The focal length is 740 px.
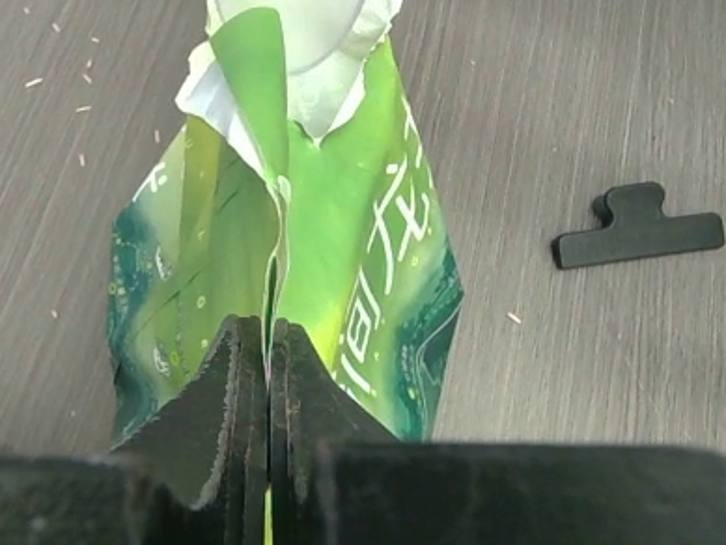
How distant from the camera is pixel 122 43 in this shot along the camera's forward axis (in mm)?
500

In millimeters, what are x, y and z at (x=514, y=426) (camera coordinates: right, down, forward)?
(82, 85, 420)

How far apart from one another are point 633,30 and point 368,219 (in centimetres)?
36.9

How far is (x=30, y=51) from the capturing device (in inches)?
19.48

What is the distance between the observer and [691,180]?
0.482 m

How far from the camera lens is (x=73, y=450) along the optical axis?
402 millimetres

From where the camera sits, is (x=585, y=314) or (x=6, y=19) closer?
(x=585, y=314)

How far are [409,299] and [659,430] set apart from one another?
21.3 centimetres

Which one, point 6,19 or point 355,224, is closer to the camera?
point 355,224

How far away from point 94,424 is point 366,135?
265 mm

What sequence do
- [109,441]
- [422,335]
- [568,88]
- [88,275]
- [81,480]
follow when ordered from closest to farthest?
[81,480], [422,335], [109,441], [88,275], [568,88]

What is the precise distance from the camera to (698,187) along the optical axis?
0.480 meters

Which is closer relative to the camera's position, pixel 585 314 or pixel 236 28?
pixel 236 28

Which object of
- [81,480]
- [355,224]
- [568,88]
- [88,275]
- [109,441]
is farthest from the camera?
[568,88]

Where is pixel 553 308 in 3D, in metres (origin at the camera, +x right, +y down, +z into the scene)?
(0.110, 0.021, 0.446)

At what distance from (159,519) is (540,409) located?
0.408 m

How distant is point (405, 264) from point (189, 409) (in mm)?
188

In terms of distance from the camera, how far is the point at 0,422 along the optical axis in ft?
1.328

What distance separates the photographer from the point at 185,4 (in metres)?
0.515

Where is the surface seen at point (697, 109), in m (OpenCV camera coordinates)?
(0.218, -0.108, 0.501)

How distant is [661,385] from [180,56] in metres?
0.370

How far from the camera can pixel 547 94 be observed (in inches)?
19.67

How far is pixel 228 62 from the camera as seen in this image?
0.174 m
